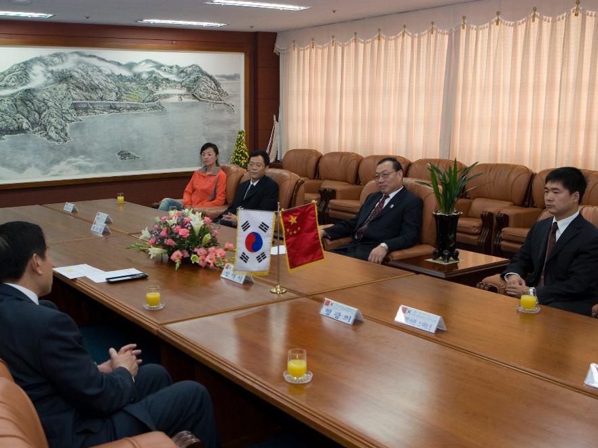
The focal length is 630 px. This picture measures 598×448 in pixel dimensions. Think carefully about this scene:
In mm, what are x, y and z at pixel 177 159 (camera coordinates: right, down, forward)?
(-1857, -985, 9495)

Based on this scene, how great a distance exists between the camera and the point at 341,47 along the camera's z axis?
9.04 meters

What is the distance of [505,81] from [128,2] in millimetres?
4263

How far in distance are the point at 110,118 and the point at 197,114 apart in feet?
4.52

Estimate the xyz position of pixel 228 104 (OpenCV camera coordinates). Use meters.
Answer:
(-1.12, -1.88, 9.86)

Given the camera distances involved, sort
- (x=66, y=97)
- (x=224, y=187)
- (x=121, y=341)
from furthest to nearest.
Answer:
(x=66, y=97) > (x=224, y=187) > (x=121, y=341)

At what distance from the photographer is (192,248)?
3.55 metres

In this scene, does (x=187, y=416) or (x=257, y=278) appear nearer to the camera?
(x=187, y=416)

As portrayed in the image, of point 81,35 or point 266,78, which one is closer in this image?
point 81,35

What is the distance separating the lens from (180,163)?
31.3 feet

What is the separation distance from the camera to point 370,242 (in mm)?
4551

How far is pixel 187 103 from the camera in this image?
9.45m

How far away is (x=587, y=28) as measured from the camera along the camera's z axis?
6.47 meters

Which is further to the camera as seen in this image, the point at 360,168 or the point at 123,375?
the point at 360,168

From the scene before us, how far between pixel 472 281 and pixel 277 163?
20.5 ft

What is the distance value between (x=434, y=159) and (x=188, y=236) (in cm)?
475

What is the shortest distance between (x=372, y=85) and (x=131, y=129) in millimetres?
3496

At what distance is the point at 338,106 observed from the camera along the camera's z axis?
922 cm

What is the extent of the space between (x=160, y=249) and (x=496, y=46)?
5.20 m

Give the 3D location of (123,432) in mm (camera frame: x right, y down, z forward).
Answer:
(-583, 692, 2053)

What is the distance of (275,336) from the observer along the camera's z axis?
2.43 metres

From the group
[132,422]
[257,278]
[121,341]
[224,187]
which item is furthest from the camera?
[224,187]

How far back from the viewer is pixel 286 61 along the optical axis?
32.7ft
